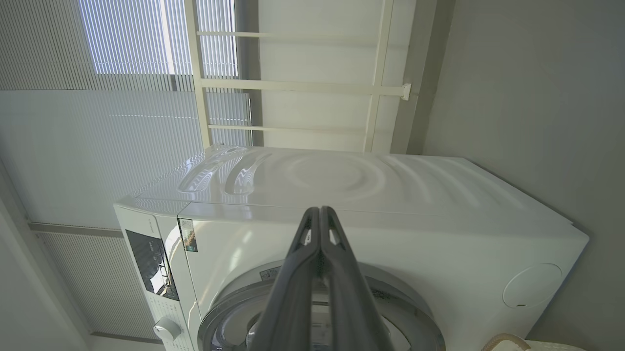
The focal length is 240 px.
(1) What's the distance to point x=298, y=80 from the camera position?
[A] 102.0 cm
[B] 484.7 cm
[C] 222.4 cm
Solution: A
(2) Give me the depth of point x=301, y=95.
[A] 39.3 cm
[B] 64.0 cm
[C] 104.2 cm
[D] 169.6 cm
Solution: C
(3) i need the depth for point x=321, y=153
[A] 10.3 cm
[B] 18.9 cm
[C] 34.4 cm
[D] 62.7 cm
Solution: D
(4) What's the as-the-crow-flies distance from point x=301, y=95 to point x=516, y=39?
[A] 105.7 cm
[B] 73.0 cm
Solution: B
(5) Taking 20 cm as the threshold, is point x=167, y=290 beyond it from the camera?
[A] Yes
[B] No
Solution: A
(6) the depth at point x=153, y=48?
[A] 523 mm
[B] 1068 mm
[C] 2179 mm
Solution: B
